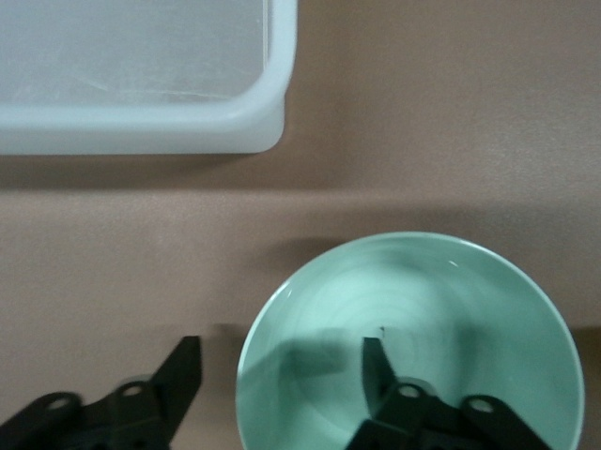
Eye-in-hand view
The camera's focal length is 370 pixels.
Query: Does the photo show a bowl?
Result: yes
